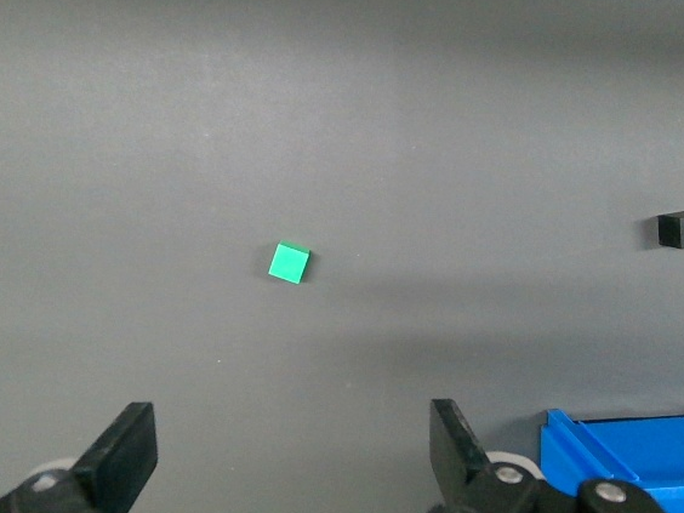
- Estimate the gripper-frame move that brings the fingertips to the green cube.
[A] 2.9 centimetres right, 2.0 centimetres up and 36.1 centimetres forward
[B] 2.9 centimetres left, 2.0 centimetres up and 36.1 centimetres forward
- [B]
